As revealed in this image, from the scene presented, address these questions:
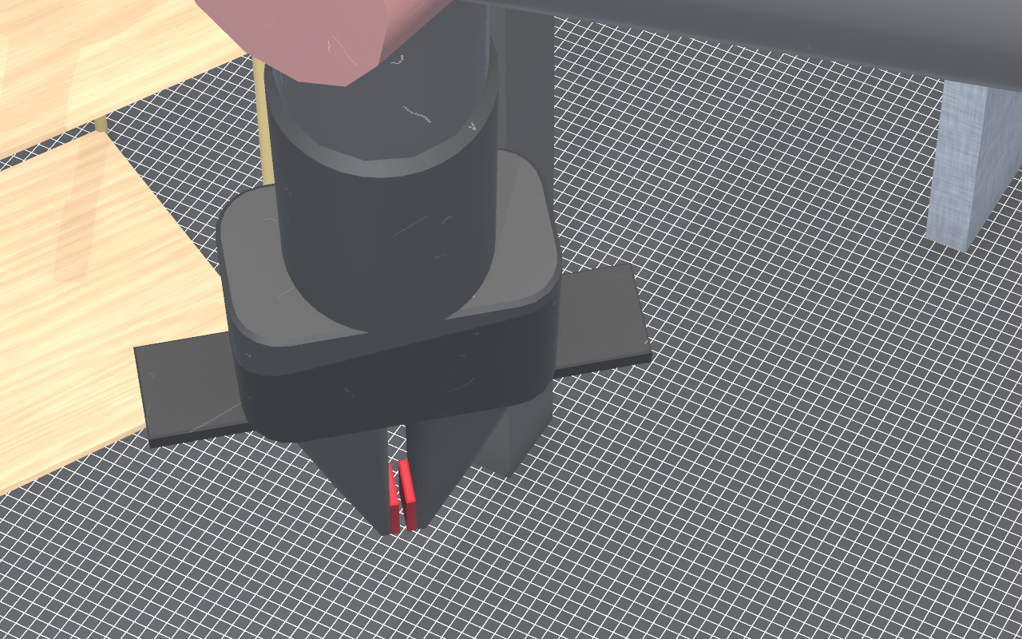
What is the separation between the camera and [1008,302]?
241.8 centimetres

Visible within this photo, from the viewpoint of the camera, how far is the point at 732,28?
0.536 m

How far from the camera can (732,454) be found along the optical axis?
91.49 inches

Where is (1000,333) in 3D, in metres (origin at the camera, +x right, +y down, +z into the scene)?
(0.350, 0.010, 2.398)

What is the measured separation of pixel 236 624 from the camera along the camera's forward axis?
2.227 m

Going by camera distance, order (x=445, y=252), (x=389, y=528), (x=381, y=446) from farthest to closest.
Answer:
(x=389, y=528)
(x=381, y=446)
(x=445, y=252)

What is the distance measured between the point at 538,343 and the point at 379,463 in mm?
73

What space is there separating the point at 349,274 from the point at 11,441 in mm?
1682

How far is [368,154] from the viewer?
0.635m

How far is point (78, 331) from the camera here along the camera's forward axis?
2.397 metres

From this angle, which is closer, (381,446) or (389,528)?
(381,446)

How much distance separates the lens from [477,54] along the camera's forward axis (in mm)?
625

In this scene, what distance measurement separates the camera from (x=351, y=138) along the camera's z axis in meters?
0.631

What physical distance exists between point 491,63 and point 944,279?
1813 mm

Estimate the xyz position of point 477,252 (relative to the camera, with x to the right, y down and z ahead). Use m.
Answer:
(-0.007, -0.014, 0.691)

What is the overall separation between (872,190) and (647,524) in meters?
0.362

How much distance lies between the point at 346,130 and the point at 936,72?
0.144 metres

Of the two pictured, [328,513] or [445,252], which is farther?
[328,513]

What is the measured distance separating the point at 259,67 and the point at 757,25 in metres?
1.649

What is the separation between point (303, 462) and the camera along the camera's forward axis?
7.614 ft

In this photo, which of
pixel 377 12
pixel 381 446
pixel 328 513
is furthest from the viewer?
pixel 328 513

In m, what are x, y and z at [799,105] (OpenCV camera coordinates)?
(0.220, -0.163, 2.556)

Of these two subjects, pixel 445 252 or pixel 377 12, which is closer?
pixel 377 12
